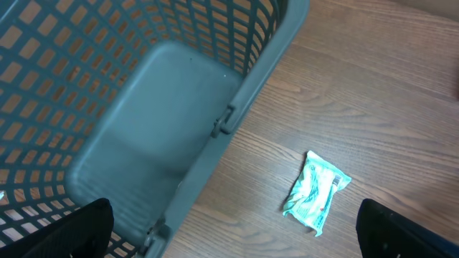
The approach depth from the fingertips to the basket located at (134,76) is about 15.5 in.
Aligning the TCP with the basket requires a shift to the left.
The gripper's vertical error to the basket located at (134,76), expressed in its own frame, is 1.4 in down.
